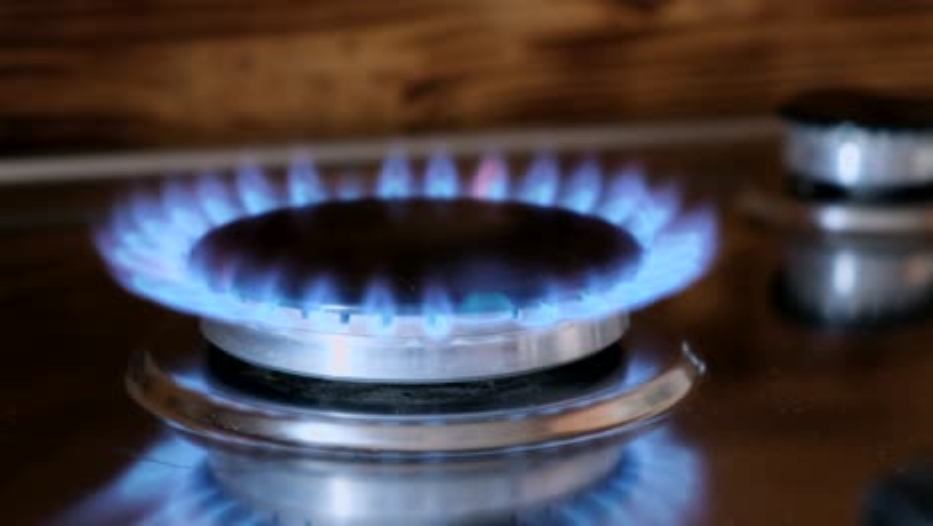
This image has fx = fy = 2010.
Say how far the black burner cap located at 415,254 is from the stainless steel burner ring located at 399,433. No need to be exact. -> It comes to 4 cm.
What is the length of the black burner cap located at 415,254 at its widest or tallest, whichever is longer? No need to be exact. -> Probably 10 cm.
Figure out the length of the stainless steel burner ring located at 399,433. No need to be exact. -> Roughly 11 cm at its longest.
